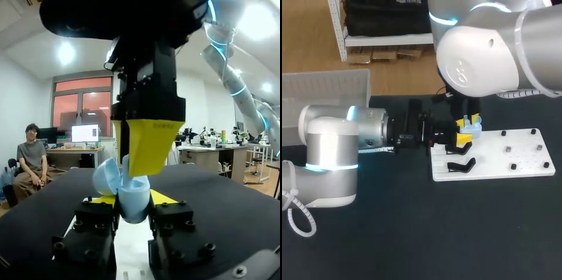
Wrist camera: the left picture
[request] What's the distance between the light-blue earbud case near x=134, y=207 and the spot at pixel x=90, y=103, in centimetres?
[reply] roughly 310.4 centimetres
[request] does the light-blue earbud case near x=134, y=207 sit further than 4.1 centimetres away from the lens
[reply] yes
[request] What's the camera depth reading for the spot at pixel x=23, y=166, in centimetres?
[reply] roughly 85.9 centimetres
[request] What's nearer the camera in this picture, the spot at pixel x=228, y=181 or the spot at pixel x=113, y=131?
[reply] the spot at pixel x=228, y=181
[request] What margin of depth does the spot at pixel x=100, y=67 have over the spot at pixel x=145, y=70, in centimetres?
[reply] roughly 244.8 centimetres
[request] Let me know the depth of the spot at pixel x=90, y=103. In centimetres, please.
[reply] roughly 281.5 centimetres
[request] Depth to the spot at pixel x=41, y=210, please. In centimetres, please.
[reply] roughly 20.3 centimetres
